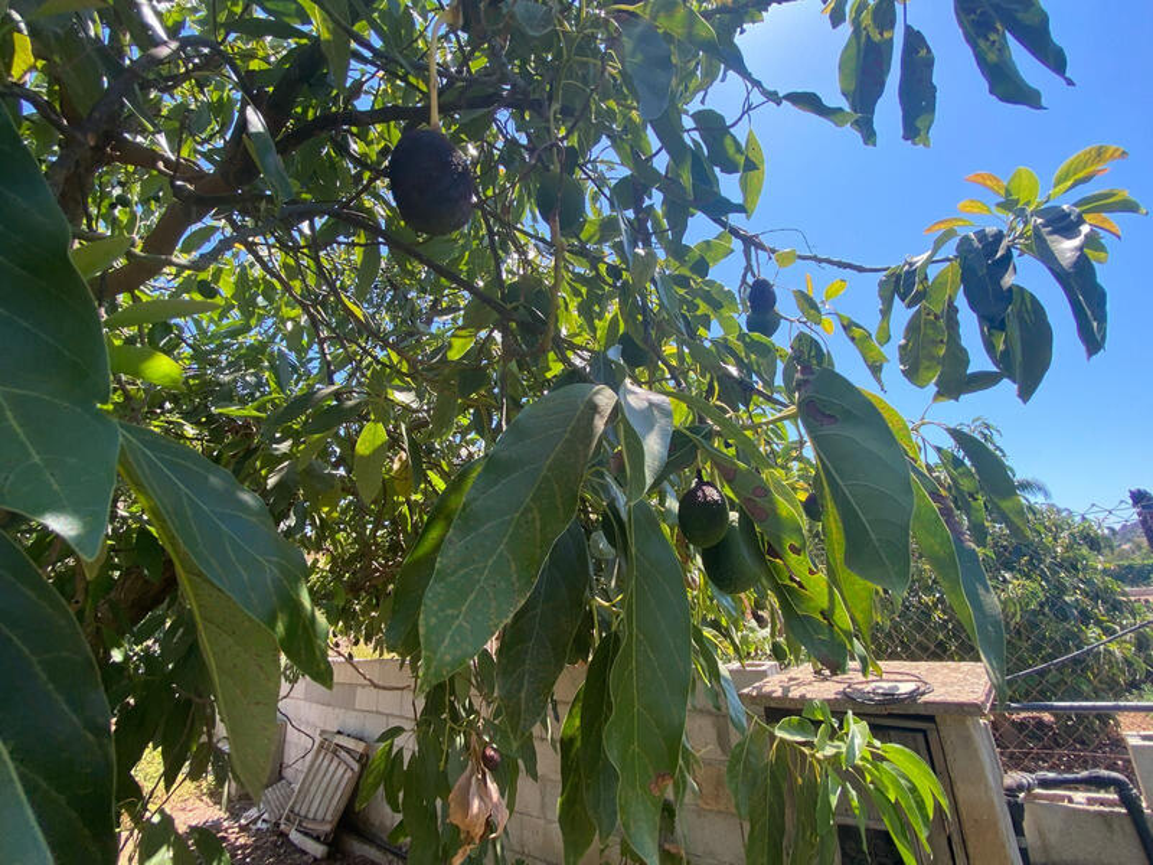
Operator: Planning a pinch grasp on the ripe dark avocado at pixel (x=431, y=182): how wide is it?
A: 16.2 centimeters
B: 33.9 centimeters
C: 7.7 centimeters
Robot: C: 7.7 centimeters
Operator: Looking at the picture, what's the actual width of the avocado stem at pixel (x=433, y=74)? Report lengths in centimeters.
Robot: 0.7 centimeters.
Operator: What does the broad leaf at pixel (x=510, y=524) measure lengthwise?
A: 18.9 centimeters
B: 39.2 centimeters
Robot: A: 18.9 centimeters
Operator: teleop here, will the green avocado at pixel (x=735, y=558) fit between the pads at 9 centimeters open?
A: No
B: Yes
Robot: B: Yes
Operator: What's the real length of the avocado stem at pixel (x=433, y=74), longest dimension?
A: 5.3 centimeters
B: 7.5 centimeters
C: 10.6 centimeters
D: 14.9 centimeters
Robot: C: 10.6 centimeters
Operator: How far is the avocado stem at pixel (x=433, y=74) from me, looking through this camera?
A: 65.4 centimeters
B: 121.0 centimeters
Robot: A: 65.4 centimeters
